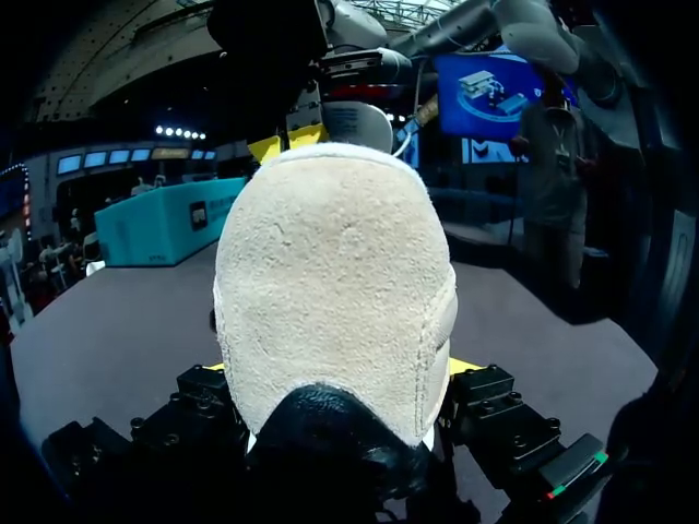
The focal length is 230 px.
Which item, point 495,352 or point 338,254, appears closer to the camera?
point 338,254

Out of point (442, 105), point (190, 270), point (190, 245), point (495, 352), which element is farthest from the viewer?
point (442, 105)

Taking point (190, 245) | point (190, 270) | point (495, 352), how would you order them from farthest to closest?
1. point (190, 245)
2. point (190, 270)
3. point (495, 352)

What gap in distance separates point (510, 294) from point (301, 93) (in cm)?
28.2

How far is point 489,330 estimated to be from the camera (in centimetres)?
16.8

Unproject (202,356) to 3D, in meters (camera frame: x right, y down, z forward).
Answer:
(-0.112, 0.069, 0.144)

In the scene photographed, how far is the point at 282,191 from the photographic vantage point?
5.1cm

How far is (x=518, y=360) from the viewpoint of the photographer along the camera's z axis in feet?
0.421

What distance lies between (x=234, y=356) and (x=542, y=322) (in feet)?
0.819

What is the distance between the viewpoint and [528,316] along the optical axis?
17.7cm

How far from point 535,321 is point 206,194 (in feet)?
1.924

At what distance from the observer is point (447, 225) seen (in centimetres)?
55.3

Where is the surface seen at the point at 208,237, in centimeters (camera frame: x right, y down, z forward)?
(-30.2, -6.4, 43.3)

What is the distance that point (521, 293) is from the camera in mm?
220

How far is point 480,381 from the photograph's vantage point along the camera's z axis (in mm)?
62

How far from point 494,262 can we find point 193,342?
40.0 cm

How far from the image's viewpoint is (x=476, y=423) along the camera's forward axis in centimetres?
4.8

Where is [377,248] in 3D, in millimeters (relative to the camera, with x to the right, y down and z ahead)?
(7, -4, 51)

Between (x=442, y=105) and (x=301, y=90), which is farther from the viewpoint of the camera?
(x=442, y=105)

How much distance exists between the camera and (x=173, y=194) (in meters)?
0.307

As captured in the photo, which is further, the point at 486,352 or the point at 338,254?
the point at 486,352

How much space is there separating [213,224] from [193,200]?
0.088m

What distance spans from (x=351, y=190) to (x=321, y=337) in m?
0.034
